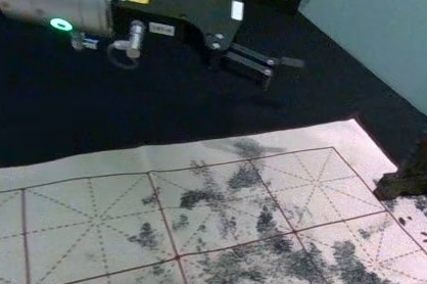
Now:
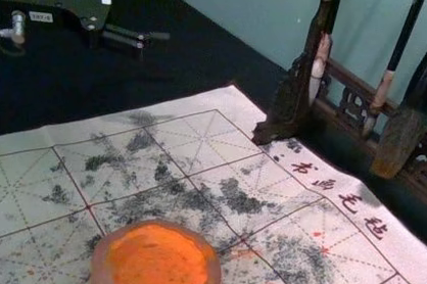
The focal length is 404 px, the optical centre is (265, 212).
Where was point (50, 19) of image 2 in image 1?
[171, 33]
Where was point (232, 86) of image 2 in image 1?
[352, 120]
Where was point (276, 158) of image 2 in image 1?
[402, 221]
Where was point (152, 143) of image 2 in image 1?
[257, 181]
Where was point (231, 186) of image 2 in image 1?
[346, 252]
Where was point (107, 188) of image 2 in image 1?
[201, 234]
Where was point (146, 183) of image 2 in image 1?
[246, 233]
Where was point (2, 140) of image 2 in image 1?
[97, 158]
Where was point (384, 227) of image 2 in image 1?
out of view
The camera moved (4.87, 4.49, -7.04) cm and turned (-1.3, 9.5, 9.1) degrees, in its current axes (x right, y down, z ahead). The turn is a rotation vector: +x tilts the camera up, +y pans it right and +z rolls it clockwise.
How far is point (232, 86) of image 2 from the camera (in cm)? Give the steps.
Match in image 1: (352, 120)
Lens distortion: small
With the camera's turn undone = (352, 120) rotated by (1.3, -9.5, -9.1) degrees = (268, 105)
Shift in x = 268 - 232 = 36 px
Pixels from centre = 268 - 265 = 3 px
Depth = (focal length * move right - pixels from centre * move ahead) / shift = (404 * 4.87 - 3 * (-7.04)) / 36 = (1967.48 - (-21.12)) / 36 = 1988.6 / 36 = 55.2 cm
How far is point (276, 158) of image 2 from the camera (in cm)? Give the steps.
Match in image 1: (402, 221)
Lens distortion: small
With the camera's turn undone = (402, 221) rotated by (1.3, -9.5, -9.1) degrees = (330, 196)
Shift in x = 330 - 276 = 54 px
Pixels from centre = 330 - 265 = 65 px
Depth = (focal length * move right - pixels from centre * move ahead) / shift = (404 * 4.87 - 65 * (-7.04)) / 54 = (1967.48 - (-457.6)) / 54 = 2425.08 / 54 = 44.9 cm
